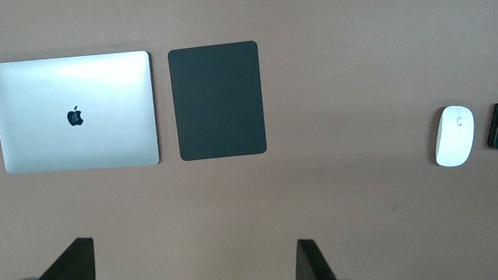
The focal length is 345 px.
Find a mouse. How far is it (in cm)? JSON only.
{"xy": [454, 135], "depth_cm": 61.5}
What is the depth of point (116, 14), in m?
0.62
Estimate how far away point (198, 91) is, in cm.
63.8
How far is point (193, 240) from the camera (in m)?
0.68
